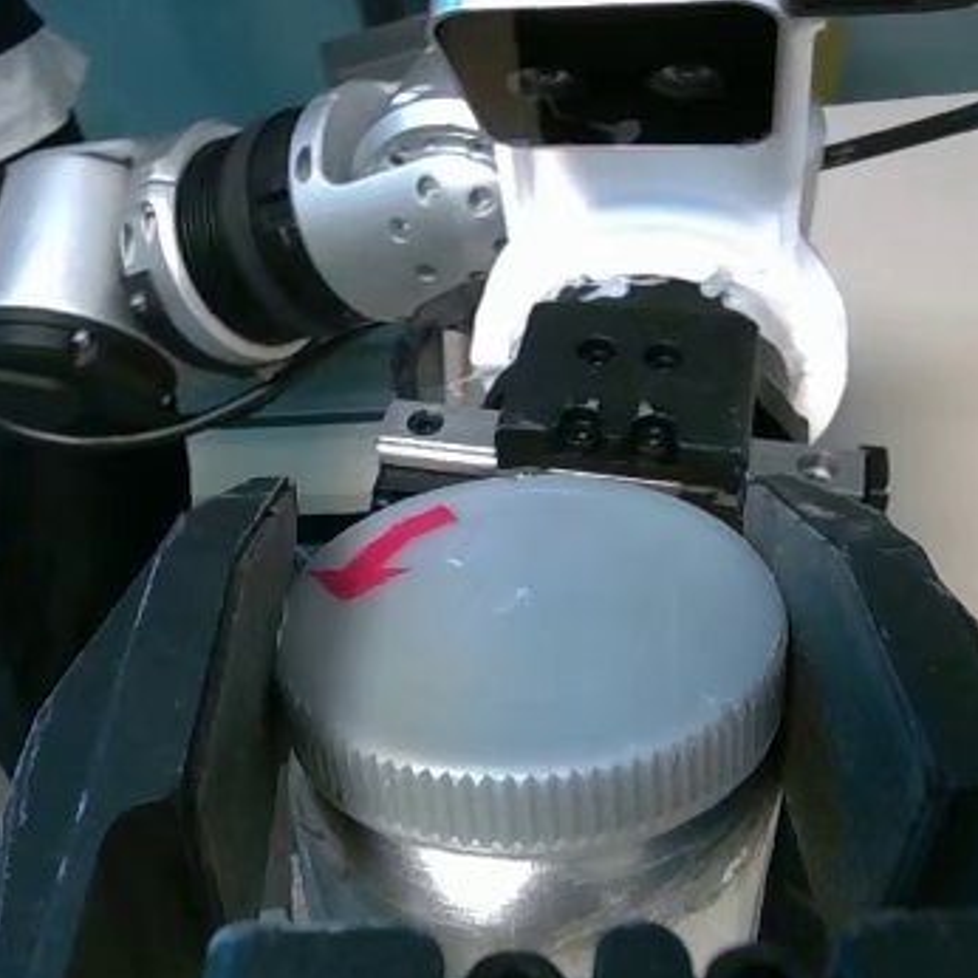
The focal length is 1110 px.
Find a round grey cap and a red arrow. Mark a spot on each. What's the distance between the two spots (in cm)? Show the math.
Round grey cap: pixel (532, 662), depth: about 10.8 cm
Red arrow: pixel (368, 569), depth: about 12.1 cm
Gap in the image plane: about 1.8 cm
Depth gap = 12.1 - 10.8 = 1.3 cm
Distance = sqrt(gap in the image plane^2 + depth gap^2) = sqrt(1.8^2 + 1.3^2) = 2.2 cm
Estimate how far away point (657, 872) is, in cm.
10.4
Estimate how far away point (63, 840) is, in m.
0.08
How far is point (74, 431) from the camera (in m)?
0.35
